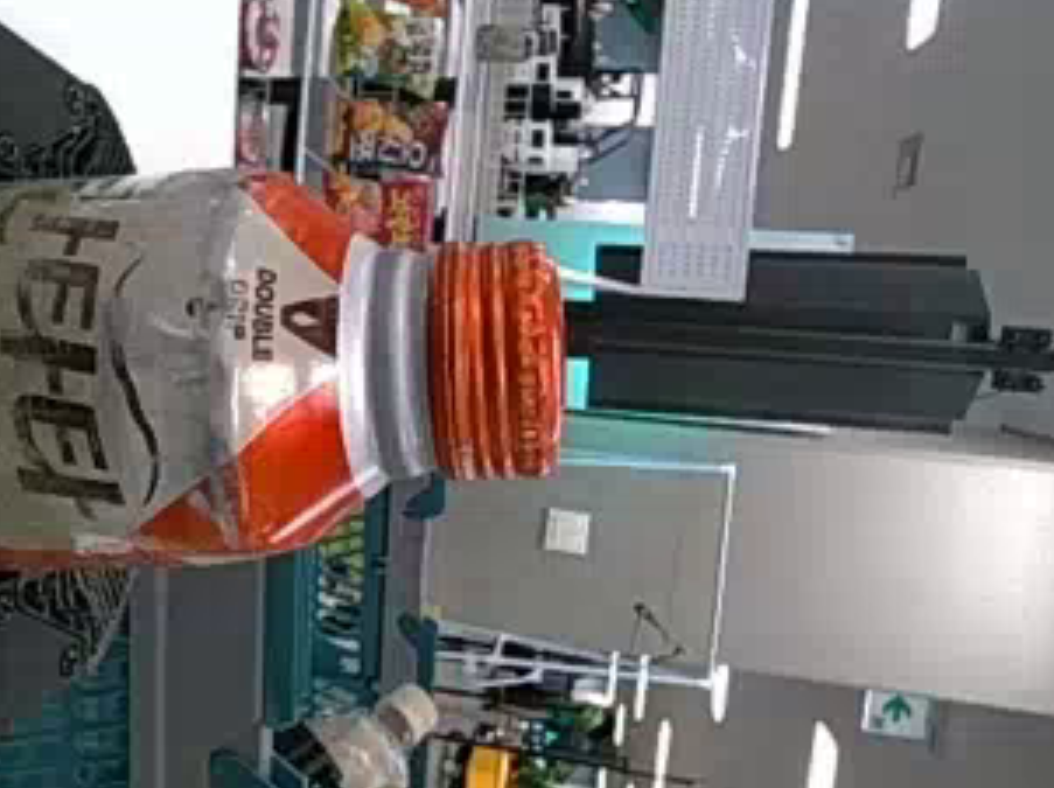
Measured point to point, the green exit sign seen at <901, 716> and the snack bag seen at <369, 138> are 317.0 centimetres apart.
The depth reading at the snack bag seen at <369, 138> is 148.4 centimetres.
